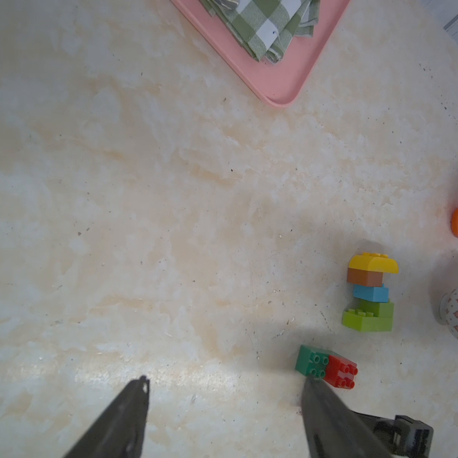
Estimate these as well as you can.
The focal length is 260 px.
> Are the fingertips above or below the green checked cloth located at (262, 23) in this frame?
Below.
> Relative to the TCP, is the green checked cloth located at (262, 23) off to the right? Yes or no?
Yes.
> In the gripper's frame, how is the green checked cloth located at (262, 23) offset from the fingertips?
4.5 centimeters to the right, 16.0 centimeters up and 27.7 centimeters forward.
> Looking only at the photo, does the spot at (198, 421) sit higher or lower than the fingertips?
Lower.
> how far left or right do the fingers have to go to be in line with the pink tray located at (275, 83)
6.5 centimeters to the right.
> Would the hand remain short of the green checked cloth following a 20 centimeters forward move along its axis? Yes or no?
Yes.
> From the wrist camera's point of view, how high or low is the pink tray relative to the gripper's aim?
10.8 centimeters up.
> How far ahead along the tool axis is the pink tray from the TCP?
About 27.8 centimeters.
